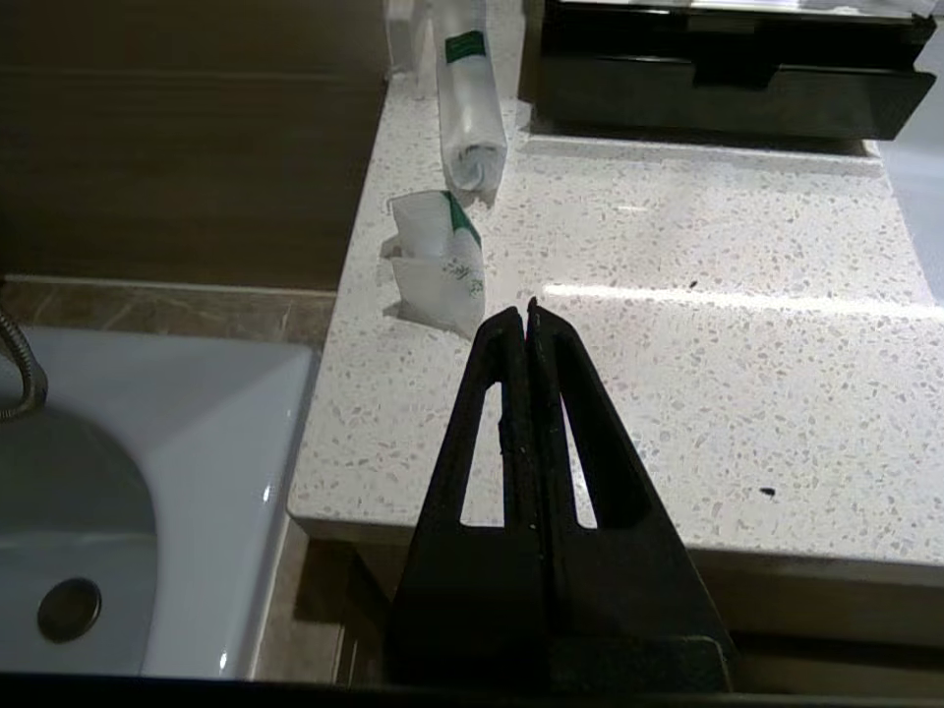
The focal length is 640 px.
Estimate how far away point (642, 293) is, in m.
0.34
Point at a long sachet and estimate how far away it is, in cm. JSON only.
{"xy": [469, 108], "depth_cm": 40.3}
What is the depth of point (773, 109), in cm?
36.6
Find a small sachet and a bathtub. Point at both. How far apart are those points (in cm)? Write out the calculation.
Small sachet: at (437, 261), depth ≈ 30.2 cm
Bathtub: at (38, 493), depth ≈ 78.0 cm
Difference in the image plane ≈ 56.0 cm
Depth difference = 78.0 − 30.2 = 47.8 cm
Distance = √(difference in the image plane² + depth difference²) = √(56.0² + 47.8²) = 73.6 cm
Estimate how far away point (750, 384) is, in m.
0.31
